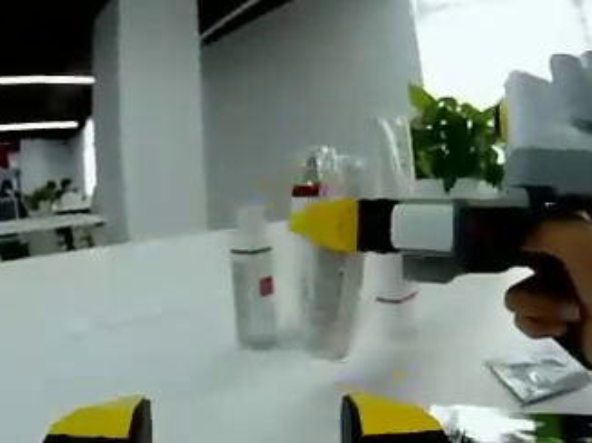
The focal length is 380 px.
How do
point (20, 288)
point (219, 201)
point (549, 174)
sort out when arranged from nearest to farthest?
point (549, 174), point (20, 288), point (219, 201)

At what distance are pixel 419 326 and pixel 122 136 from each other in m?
2.615

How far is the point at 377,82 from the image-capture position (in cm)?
259.0

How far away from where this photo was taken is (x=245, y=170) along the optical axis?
367.9 centimetres

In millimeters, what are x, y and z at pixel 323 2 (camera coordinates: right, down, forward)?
(282, -1795, 2801)

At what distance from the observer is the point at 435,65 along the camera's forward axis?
7.448 ft

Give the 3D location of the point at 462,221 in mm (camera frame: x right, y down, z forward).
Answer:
(75, 0, 162)

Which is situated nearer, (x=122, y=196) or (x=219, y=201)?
(x=122, y=196)

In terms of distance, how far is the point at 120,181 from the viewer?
2.533 m

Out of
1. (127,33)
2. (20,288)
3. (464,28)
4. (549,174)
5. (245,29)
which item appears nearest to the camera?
(549,174)

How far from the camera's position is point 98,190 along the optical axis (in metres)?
2.857

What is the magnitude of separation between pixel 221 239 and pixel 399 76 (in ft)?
6.654

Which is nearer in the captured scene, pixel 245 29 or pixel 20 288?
pixel 20 288

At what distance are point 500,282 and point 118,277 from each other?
0.574m

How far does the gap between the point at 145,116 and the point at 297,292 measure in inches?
99.80

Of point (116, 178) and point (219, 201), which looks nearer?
point (116, 178)

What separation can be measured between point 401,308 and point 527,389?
0.450ft

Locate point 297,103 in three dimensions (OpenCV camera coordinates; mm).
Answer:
(33, -987, 3136)

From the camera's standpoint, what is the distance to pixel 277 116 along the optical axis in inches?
130.37

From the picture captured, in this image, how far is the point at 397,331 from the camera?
1.049ft

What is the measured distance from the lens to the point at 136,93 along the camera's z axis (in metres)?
2.536

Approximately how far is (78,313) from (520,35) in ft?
8.194

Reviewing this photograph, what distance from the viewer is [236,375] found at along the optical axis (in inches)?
10.39
